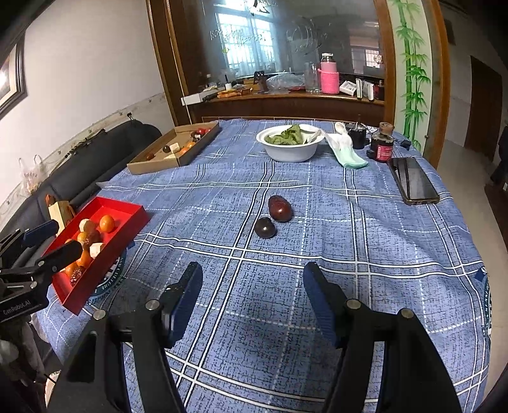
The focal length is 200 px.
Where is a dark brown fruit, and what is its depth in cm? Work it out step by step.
Pixel: (279, 208)
Edge pixels: (269, 209), (291, 207)
Apparent span = sqrt((291 - 269)**2 + (209 - 207)**2) = 22 px
Physical span ~ 3.1 cm
Depth = focal length * physical span / apparent span = 200 * 3.1 / 22 = 28.2 cm
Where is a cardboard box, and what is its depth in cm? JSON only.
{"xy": [180, 135], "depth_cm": 67.8}
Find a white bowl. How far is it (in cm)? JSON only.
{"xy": [279, 152], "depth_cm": 37.4}
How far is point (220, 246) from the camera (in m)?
0.254
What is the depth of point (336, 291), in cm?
8.0
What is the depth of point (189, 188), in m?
0.383
